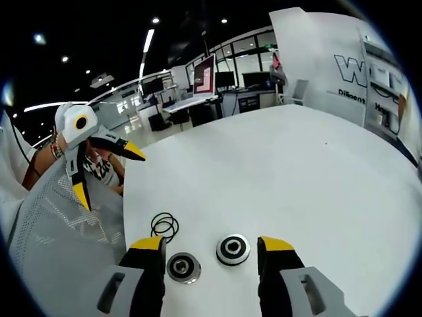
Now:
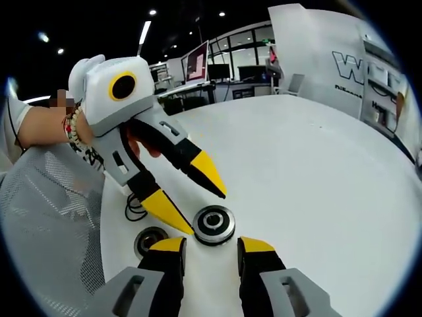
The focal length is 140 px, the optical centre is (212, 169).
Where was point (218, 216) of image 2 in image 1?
[237, 243]
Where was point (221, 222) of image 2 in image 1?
[240, 247]
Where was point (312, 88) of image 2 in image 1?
[317, 94]
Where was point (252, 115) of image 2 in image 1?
[261, 132]
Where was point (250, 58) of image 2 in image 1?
[254, 63]
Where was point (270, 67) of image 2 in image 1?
[274, 74]
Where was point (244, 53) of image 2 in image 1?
[247, 59]
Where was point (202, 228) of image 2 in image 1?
[224, 252]
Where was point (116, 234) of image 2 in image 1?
hidden
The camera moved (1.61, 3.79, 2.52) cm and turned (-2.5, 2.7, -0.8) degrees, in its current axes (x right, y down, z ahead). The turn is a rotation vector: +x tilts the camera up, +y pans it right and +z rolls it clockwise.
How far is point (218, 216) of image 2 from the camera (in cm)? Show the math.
Same point in image 1: (237, 243)
Lens distortion: too large to triangulate
Estimated depth: about 13.1 cm
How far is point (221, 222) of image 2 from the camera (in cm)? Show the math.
Same point in image 1: (240, 247)
Lens distortion: too large to triangulate
Estimated depth: about 12.5 cm
